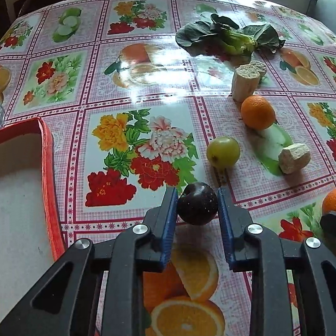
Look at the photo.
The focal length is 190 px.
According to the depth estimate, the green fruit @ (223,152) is 14.3 centimeters from the camera.
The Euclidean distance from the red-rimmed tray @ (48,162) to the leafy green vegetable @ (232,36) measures 26.2 centimeters.
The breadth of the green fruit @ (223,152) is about 2.7 centimeters.
